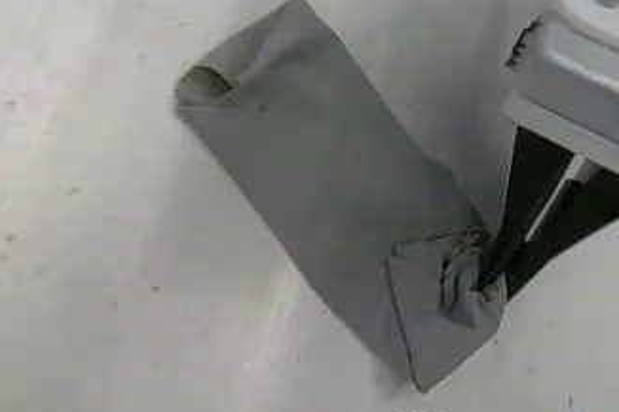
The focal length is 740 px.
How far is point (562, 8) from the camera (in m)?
0.17
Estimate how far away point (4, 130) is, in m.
0.28
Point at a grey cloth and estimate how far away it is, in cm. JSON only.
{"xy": [371, 217], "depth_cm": 32.5}
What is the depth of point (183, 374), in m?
0.29
